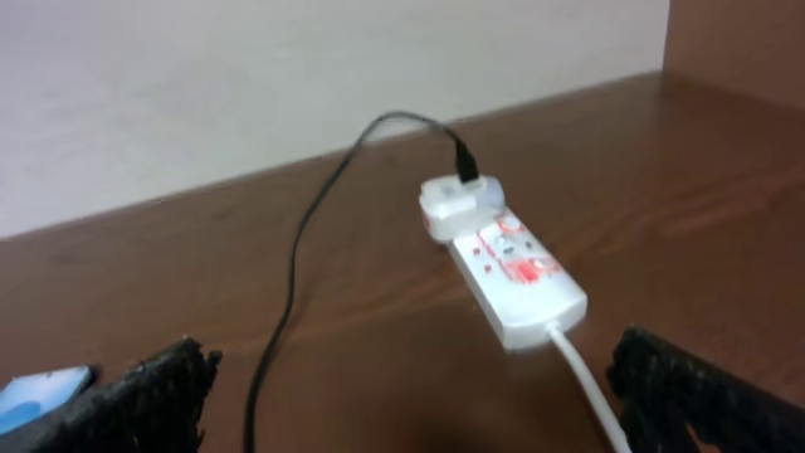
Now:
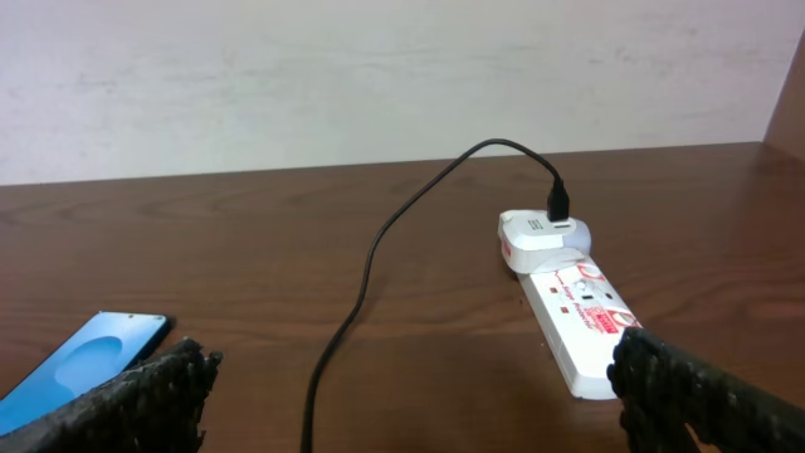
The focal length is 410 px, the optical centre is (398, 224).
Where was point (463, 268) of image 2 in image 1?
[393, 248]
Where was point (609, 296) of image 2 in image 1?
[529, 244]
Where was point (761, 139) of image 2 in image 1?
[660, 66]
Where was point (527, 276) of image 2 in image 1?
[451, 242]
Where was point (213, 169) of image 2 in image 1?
[129, 200]
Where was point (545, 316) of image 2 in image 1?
[471, 278]
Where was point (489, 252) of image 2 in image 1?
[417, 226]
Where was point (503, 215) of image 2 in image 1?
[423, 188]
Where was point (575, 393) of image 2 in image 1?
[506, 346]
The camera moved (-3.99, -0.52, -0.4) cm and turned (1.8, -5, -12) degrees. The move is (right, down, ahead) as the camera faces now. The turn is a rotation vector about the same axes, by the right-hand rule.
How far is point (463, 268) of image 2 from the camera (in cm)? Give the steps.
Match in image 1: (393, 248)
Lens distortion: small
Corrected for the turn = (393, 248) rotated by (-1.8, 5, 12) degrees = (422, 263)
Shift in x = 422 - 463 = -41 px
Pixels from centre = 422 - 398 = 24 px
Depth = (focal length * move right - pixels from centre * move ahead) / shift = (410 * (-3.99) - 24 * (-0.4)) / (-41) = (-1635.9 - (-9.6)) / (-41) = -1626.3 / (-41) = 39.7 cm
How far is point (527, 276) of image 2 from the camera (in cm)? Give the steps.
Match in image 1: (451, 242)
Lens distortion: small
Corrected for the turn = (451, 242) rotated by (-1.8, 5, 12) degrees = (481, 270)
Shift in x = 481 - 527 = -46 px
Pixels from centre = 481 - 398 = 83 px
Depth = (focal length * move right - pixels from centre * move ahead) / shift = (410 * (-3.99) - 83 * (-0.4)) / (-46) = (-1635.9 - (-33.2)) / (-46) = -1602.7 / (-46) = 34.8 cm
